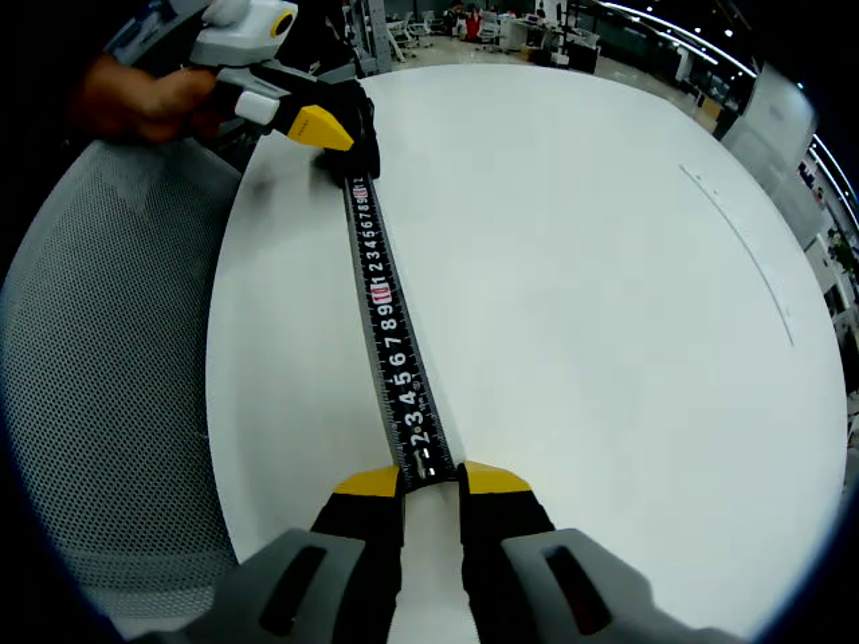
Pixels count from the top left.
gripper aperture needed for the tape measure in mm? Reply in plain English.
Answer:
Approximately 25 mm.
